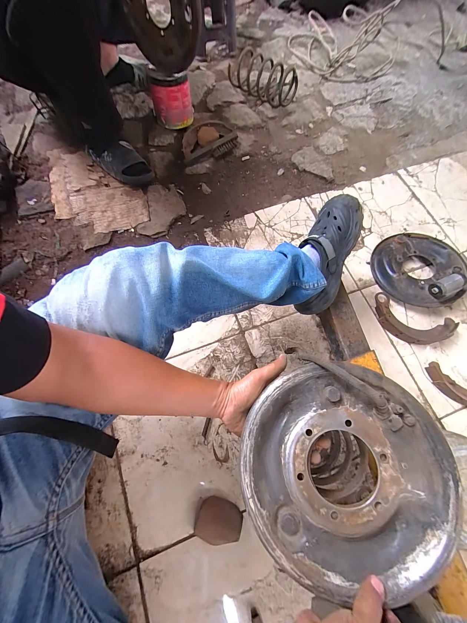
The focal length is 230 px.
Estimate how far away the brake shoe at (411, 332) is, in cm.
68.8
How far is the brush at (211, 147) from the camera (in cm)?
91.4
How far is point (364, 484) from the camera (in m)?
0.265
